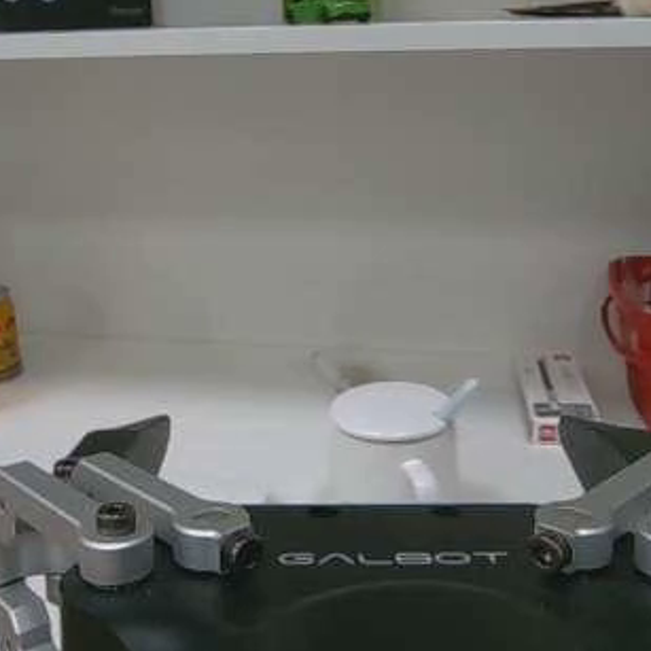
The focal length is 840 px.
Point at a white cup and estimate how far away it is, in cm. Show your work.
Position in the image: (393, 450)
Edges: (331, 443), (454, 443)
Apparent size = 454 - 331 = 123 px
Physical size ~ 8.0 cm
Distance = focal length * physical size / apparent size = 840 * 8.0 / 123 = 54.6 cm
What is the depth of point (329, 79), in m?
0.828
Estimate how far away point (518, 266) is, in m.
0.839
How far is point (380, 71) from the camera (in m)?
0.817
